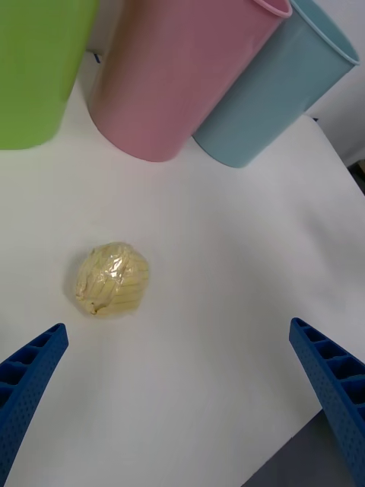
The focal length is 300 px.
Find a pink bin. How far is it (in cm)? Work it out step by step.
Position in the image: (157, 74)
Endpoints: (124, 9), (224, 91)
Size in pixels = √((224 - 124)² + (91 - 9)²) = 129 px
Actual size ≈ 13.4 cm
Distance = focal length · actual size / size in pixels = 300 · 13.4 / 129 = 31.2 cm
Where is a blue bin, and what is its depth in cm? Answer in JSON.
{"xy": [307, 55], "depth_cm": 36.2}
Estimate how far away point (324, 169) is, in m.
0.76
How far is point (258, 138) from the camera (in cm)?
47.2
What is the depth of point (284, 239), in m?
0.51
